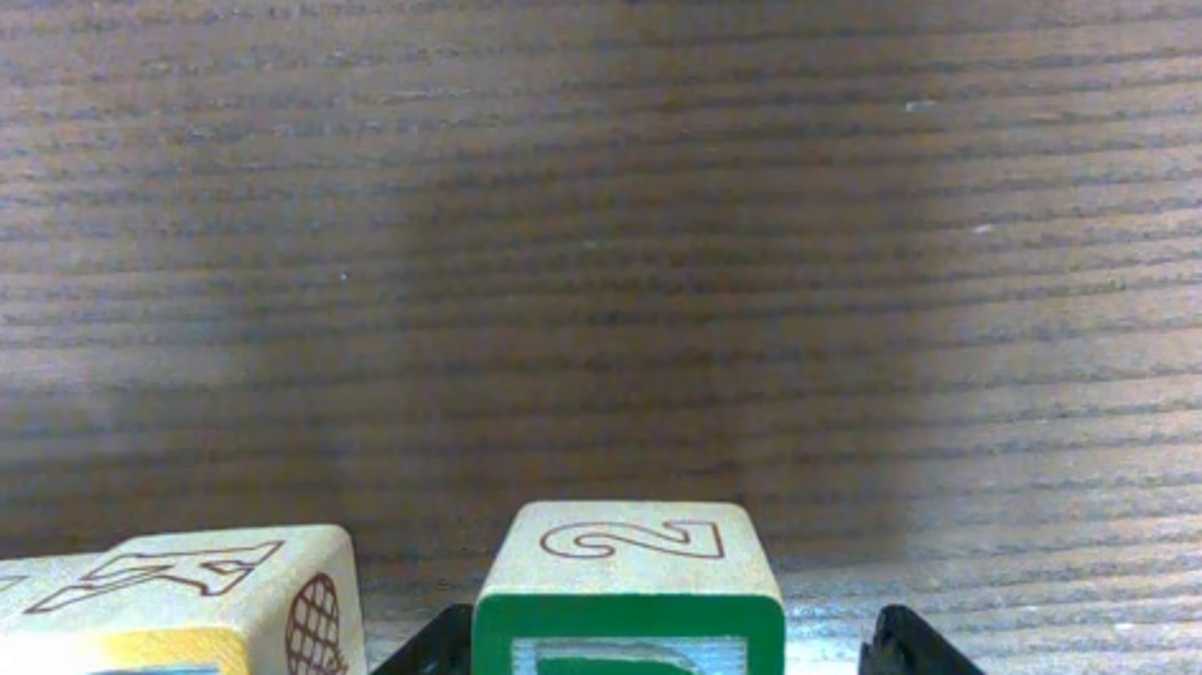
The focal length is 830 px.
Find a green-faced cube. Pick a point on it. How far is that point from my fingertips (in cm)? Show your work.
Where the fingertips would meet: pixel (659, 655), depth ≈ 9.5 cm
Green-faced cube: pixel (630, 625), depth ≈ 7.5 cm
Forward = object depth - fingertip depth = 7.5 - 9.5 = -2.0 cm
Right of the fingertips ≈ -0.2 cm
Down from the fingertips ≈ -1.0 cm
Distance = √(forward² + right² + down²) = √((-2.0)² + (-0.2)² + (-1.0)²) = 2.2 cm
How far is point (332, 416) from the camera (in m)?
0.106
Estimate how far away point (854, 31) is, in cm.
10.1
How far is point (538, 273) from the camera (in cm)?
10.4
